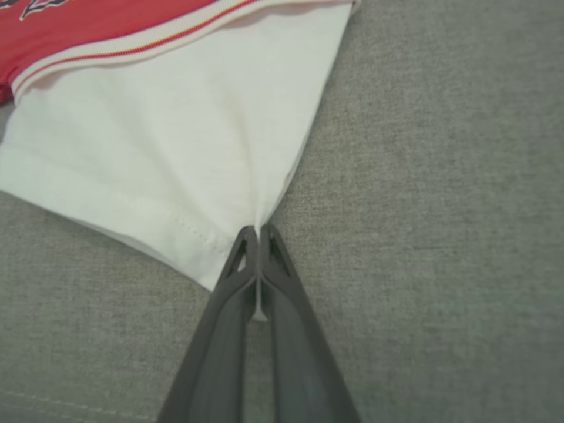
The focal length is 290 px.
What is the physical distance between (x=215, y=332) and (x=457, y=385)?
0.063 metres

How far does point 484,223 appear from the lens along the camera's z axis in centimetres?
8.6

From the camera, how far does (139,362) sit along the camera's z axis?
8.8cm

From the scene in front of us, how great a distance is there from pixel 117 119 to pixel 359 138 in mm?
93

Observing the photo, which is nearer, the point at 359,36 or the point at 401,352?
the point at 401,352

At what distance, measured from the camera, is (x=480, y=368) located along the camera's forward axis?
0.251 ft

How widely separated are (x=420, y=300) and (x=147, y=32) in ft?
0.490

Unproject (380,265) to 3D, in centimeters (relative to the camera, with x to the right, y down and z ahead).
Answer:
(2.8, 1.6, 8.6)

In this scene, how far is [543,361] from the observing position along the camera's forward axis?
7.5cm

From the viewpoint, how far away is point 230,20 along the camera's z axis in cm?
11.9

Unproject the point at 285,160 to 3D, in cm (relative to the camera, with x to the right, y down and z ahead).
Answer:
(0.1, -1.7, 9.8)

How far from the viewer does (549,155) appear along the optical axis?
0.090 metres

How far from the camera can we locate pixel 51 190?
97mm

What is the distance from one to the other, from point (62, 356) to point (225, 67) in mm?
125

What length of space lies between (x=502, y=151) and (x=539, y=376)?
0.061m

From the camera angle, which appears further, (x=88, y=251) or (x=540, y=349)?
(x=88, y=251)

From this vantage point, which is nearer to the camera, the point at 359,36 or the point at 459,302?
the point at 459,302

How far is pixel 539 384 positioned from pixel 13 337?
165 millimetres

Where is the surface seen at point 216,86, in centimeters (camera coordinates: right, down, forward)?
(-2.6, -5.0, 11.3)

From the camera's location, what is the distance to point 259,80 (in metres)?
0.111

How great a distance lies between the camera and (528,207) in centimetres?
8.6
